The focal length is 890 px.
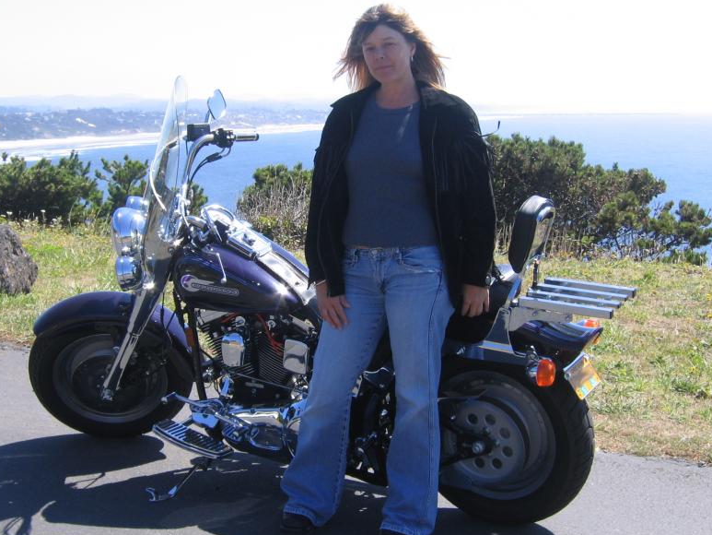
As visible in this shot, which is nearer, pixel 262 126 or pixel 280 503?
pixel 280 503

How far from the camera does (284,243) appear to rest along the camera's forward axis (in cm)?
1344

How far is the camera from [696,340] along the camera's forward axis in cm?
627

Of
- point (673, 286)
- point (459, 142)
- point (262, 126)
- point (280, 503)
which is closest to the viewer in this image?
point (459, 142)

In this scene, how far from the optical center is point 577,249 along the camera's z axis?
42.8ft

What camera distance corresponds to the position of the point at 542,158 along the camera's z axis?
2061 centimetres

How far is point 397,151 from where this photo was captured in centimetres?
328

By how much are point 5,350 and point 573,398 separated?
13.1ft

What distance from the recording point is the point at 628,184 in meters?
21.7

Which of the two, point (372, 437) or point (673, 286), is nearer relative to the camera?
point (372, 437)

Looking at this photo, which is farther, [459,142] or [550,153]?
[550,153]

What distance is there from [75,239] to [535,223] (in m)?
8.91

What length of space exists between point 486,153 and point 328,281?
2.51ft

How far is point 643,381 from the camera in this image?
535cm

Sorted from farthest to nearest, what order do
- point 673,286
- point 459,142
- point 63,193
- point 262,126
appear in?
point 63,193
point 673,286
point 262,126
point 459,142

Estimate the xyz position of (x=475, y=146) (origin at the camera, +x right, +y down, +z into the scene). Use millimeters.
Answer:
(434, -440, 3258)

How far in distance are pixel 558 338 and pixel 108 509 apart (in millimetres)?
1988

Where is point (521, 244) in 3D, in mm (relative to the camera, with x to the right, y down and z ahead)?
(614, -84, 3341)

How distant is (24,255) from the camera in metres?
7.75

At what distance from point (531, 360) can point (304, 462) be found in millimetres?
988

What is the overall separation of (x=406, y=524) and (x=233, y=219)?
1542mm

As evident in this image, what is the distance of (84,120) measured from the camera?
45.0m

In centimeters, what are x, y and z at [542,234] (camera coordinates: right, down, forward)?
(72, -13, 345)
